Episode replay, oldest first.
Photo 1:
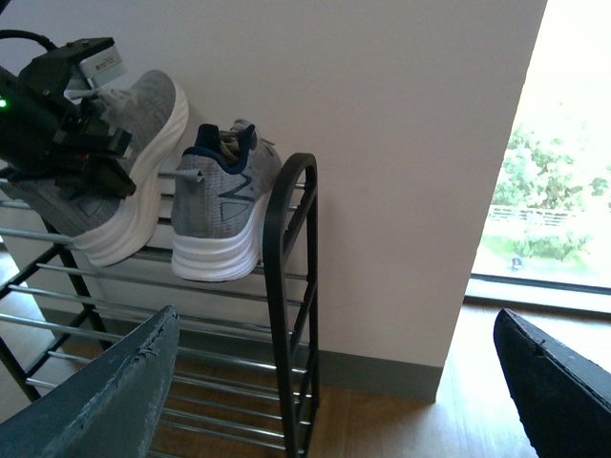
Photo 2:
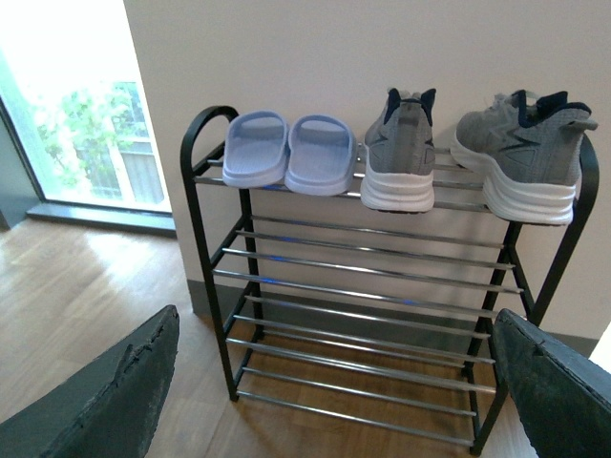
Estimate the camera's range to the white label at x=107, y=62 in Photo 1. Around 32.4 centimeters.
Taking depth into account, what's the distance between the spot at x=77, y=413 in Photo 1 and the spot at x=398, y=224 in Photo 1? Around 55.2 centimeters.
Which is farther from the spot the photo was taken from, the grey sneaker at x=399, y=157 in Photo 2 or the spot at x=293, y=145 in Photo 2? The spot at x=293, y=145 in Photo 2.
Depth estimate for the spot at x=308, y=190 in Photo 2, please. Around 48.7 centimeters.
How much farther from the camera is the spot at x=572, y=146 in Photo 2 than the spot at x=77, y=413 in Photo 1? 30.3 centimeters.
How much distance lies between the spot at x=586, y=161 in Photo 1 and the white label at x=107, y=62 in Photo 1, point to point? Around 116.3 centimeters.
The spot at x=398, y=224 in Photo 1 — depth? Around 58.2 centimeters.
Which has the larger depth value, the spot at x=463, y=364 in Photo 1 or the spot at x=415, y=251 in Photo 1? The spot at x=463, y=364 in Photo 1.
